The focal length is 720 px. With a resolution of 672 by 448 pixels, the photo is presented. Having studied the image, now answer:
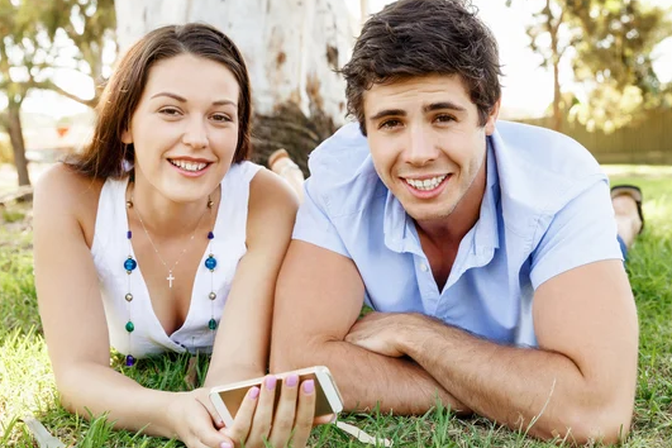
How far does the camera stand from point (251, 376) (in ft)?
7.83

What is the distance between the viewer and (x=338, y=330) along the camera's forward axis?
98.1 inches

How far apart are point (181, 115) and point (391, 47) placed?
0.76 metres

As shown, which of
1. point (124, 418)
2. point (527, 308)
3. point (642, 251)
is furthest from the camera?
point (642, 251)

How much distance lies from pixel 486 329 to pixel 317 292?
65 cm

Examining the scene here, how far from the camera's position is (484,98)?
249 centimetres

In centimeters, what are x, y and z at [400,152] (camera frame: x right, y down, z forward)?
(22, -24, 240)

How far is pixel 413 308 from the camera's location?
270cm

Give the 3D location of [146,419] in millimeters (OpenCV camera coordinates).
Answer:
(-554, 570, 2071)

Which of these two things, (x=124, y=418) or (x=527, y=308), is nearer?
(x=124, y=418)

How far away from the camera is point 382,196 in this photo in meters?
2.76

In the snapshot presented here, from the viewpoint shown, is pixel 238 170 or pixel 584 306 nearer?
pixel 584 306

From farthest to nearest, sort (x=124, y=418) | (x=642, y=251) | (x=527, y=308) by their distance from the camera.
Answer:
(x=642, y=251) → (x=527, y=308) → (x=124, y=418)

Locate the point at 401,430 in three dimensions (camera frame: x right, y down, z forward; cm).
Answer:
(20, 63, 216)

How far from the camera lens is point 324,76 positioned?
5.15m

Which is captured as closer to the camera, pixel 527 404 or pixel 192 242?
pixel 527 404

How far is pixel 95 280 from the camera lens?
98.6 inches

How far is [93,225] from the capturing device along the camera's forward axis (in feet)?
8.71

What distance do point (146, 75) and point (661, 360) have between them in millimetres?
2187

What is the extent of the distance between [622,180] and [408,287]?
12271 mm

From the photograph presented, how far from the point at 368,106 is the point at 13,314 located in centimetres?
207

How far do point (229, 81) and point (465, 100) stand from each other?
2.76 ft

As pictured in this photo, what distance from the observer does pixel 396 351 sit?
2.39 m
